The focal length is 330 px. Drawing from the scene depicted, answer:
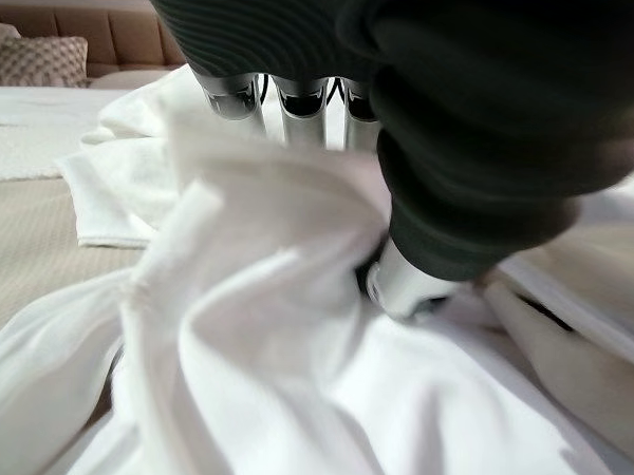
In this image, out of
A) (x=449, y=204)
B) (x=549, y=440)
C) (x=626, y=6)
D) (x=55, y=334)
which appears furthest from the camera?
(x=55, y=334)

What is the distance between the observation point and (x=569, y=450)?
83 mm

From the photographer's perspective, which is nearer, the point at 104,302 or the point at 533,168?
the point at 533,168

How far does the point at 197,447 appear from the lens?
0.088 meters

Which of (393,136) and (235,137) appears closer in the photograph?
(393,136)

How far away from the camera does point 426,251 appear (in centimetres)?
7.2

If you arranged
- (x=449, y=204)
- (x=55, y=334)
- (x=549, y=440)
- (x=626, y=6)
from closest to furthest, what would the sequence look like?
(x=626, y=6) → (x=449, y=204) → (x=549, y=440) → (x=55, y=334)

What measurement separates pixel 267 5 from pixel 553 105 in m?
0.051

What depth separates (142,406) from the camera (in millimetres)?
93

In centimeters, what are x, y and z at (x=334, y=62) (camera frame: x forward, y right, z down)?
(7.4, 0.4, -3.8)

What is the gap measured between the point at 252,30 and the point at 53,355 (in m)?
0.116

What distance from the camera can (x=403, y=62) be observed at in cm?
5.4

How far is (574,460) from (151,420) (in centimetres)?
11.4

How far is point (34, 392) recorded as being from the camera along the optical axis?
0.104 meters

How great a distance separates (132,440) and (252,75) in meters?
0.114

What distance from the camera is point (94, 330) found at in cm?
11.6

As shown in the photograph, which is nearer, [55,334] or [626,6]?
[626,6]

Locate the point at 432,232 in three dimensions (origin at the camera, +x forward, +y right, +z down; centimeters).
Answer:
(6.7, 2.4, -0.1)

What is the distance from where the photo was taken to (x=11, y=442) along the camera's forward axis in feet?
0.323

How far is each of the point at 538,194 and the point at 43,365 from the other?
14.4cm

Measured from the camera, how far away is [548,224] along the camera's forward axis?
0.060m

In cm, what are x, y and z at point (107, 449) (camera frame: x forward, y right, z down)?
(9.9, -6.3, 6.4)

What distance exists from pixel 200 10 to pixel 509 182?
0.066 metres
